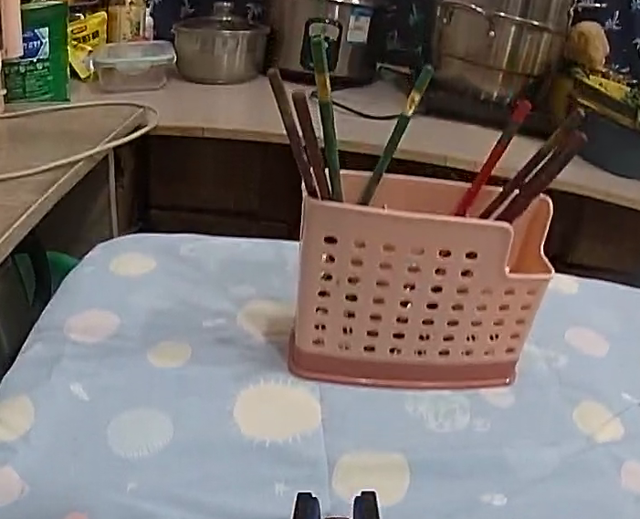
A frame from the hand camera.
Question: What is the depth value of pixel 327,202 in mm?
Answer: 350 millimeters

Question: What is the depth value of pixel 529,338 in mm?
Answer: 490 millimeters

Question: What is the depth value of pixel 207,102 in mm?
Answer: 916 millimeters

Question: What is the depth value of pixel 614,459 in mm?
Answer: 365 millimeters

